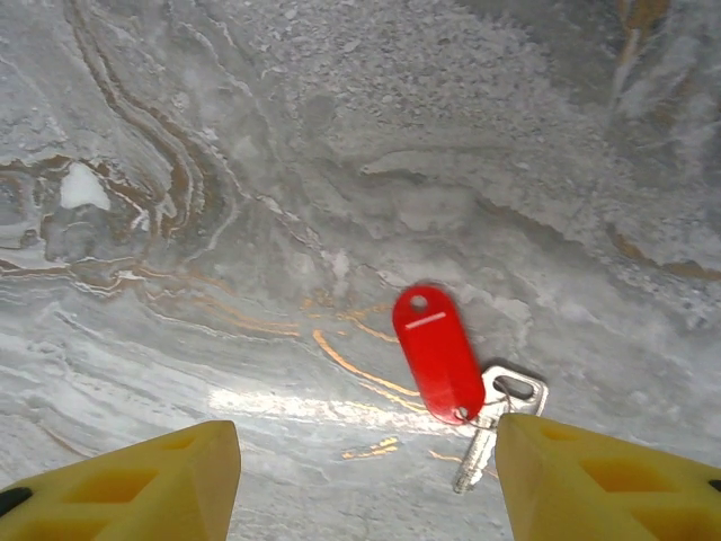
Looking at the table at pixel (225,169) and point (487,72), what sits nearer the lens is point (487,72).
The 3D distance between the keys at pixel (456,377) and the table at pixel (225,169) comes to 0.108 m.
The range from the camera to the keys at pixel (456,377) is 0.149 m.
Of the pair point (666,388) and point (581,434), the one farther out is point (666,388).
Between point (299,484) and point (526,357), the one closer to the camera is point (526,357).
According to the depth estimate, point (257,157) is 0.153 m from the camera.
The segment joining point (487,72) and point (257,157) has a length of 0.080 m.
